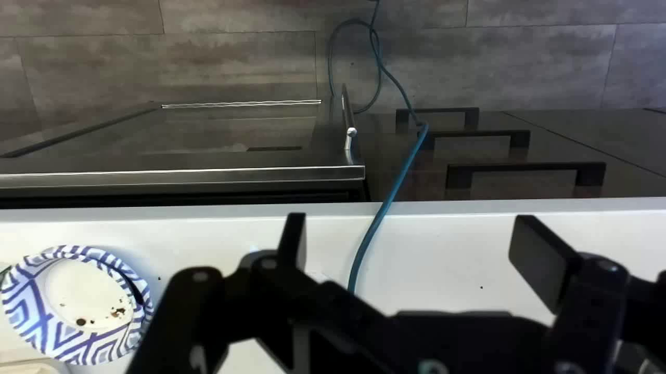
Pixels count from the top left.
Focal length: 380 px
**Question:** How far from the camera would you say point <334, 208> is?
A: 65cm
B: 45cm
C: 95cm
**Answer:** B

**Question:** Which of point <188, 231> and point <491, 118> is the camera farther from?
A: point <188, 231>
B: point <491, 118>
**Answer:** B

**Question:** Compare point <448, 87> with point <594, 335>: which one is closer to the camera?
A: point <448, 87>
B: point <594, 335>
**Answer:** B

